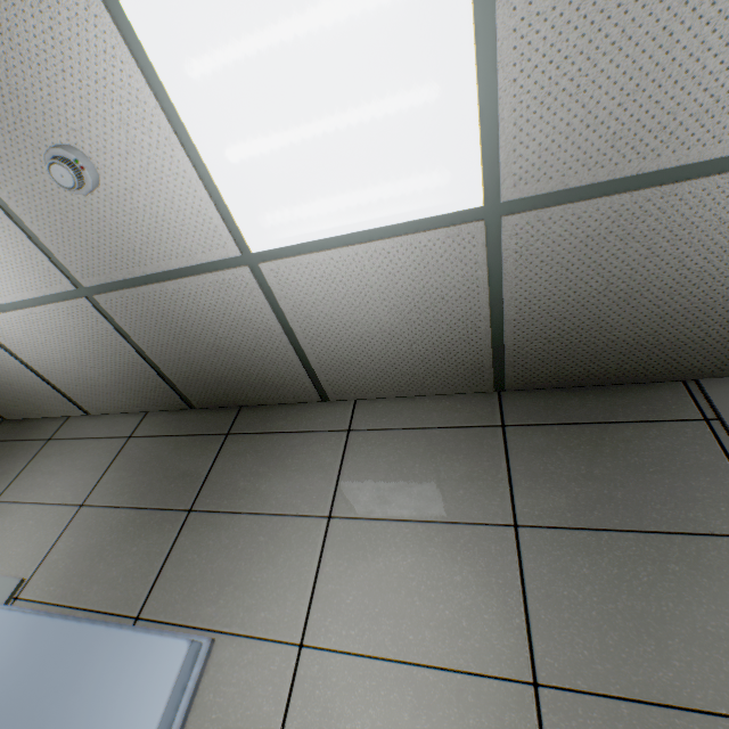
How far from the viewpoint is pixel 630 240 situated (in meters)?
1.29

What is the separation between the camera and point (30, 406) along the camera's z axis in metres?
2.89

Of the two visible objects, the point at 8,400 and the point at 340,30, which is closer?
the point at 340,30

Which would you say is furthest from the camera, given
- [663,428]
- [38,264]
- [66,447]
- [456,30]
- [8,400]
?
[8,400]

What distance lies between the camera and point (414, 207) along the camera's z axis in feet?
4.33

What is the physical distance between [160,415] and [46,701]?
159cm

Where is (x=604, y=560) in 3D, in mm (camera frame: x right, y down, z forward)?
(861, 705, 1309)

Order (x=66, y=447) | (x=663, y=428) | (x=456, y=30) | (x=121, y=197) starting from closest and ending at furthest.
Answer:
(x=456, y=30) → (x=121, y=197) → (x=663, y=428) → (x=66, y=447)

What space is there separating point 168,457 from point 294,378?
0.98 metres

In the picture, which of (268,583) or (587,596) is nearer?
(587,596)

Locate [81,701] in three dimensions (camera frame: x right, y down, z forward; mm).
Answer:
(-992, 1180, 1277)

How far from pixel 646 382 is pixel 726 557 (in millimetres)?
770

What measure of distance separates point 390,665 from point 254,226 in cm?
170

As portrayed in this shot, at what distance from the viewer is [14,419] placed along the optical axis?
314cm

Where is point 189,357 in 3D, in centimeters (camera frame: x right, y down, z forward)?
(-102, -4, 213)

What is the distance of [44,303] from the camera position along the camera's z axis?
202cm

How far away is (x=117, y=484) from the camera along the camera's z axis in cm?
225

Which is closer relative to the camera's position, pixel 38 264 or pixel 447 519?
pixel 447 519

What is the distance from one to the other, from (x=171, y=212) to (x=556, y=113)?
1.41m

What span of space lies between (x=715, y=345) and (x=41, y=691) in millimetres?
2977

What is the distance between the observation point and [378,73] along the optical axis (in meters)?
1.06

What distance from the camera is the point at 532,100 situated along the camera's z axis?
1.05 m

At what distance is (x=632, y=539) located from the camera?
4.37ft
